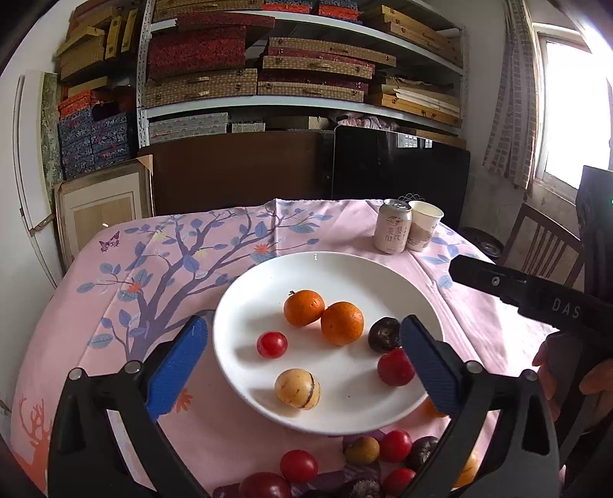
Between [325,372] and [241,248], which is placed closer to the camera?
[325,372]

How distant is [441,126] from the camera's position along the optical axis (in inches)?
44.85

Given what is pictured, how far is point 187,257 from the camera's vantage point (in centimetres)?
37.3

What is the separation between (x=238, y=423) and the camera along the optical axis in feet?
0.544

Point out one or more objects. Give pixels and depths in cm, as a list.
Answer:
- shallow white plate (245, 290): 28.2 cm
- striped yellow round fruit (297, 388): 15.4 cm

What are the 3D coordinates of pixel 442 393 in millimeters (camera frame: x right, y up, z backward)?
(50, -50, -63)

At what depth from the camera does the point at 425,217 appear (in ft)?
1.262

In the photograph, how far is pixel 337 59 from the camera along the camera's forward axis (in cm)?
86.7

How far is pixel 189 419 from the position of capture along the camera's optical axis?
16.0cm

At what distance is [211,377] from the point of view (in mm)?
203

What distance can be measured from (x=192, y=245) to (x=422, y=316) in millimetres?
393

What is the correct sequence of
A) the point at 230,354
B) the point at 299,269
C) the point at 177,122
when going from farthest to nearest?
the point at 177,122
the point at 299,269
the point at 230,354

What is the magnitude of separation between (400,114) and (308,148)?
583 mm

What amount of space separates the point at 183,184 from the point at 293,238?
0.802 meters

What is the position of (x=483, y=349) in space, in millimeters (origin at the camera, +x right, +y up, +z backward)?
(240, -130, -227)

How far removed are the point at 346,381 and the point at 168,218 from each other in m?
0.502

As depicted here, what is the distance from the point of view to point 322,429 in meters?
0.140

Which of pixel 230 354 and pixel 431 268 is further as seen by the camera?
pixel 431 268
